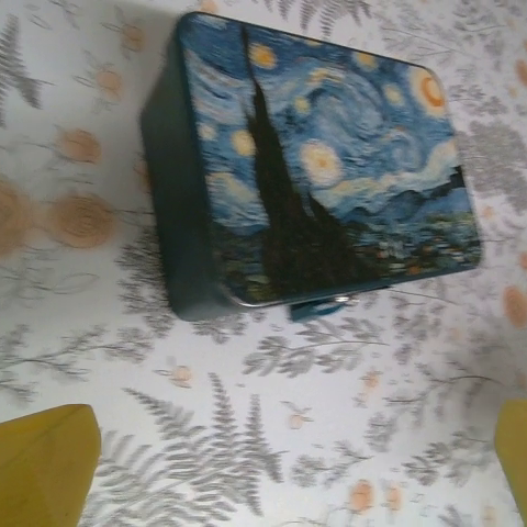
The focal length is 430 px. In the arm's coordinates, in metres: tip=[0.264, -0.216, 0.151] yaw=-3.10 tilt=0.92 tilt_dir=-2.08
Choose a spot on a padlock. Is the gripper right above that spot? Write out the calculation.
Padlock: pixel (320, 307)
Where the gripper would land: (135, 406)
Offset right in the picture ≈ 0.087 m
Offset up in the picture ≈ 0.050 m
Picture right, in the arm's axes = (cos(yaw), sin(yaw)) = (cos(-3.10), sin(-3.10)) = (-0.999, -0.042)
Picture up, in the arm's axes = (-sin(yaw), cos(yaw)) = (0.042, -0.999)
Move = offset right × picture right + offset up × picture up = 0.087 × (-0.999, -0.042) + 0.050 × (0.042, -0.999) = (-0.085, -0.054) m
Target = tip + move = (0.264, -0.216) + (-0.085, -0.054) = (0.179, -0.270) m
Length of the move = √((-0.085)² + (-0.054)²) = 0.101 m
Lined up (within 0.02 m)? 0.101 ≥ 0.02, so no
